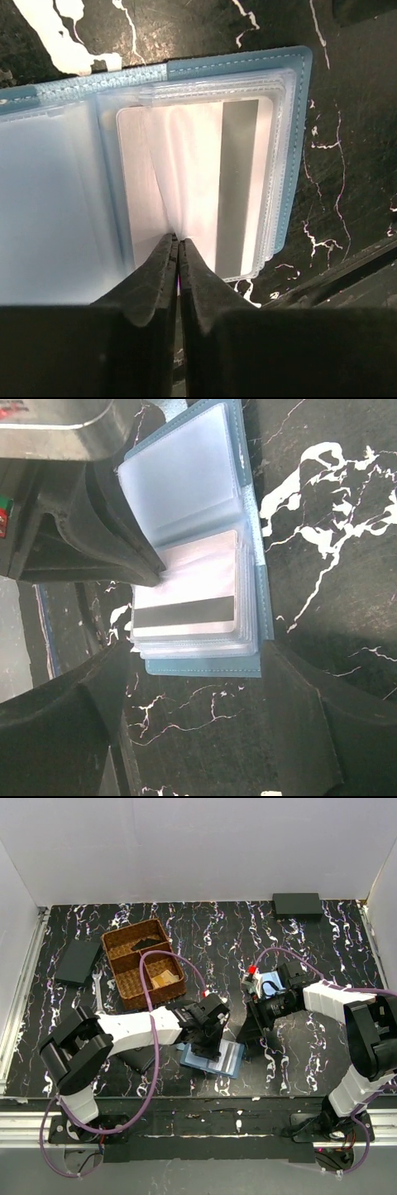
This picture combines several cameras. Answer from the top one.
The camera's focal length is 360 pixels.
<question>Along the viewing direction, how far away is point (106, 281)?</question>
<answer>Approx. 15.0 centimeters.</answer>
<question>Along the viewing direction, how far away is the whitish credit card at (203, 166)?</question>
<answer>Approx. 13.7 centimeters.</answer>
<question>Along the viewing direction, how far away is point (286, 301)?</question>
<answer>Approx. 23.1 centimeters.</answer>
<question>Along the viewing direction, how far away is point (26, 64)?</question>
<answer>Approx. 10.7 centimeters.</answer>
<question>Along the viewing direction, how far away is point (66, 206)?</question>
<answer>Approx. 12.6 centimeters.</answer>
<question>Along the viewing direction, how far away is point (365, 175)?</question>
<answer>Approx. 19.4 centimeters.</answer>
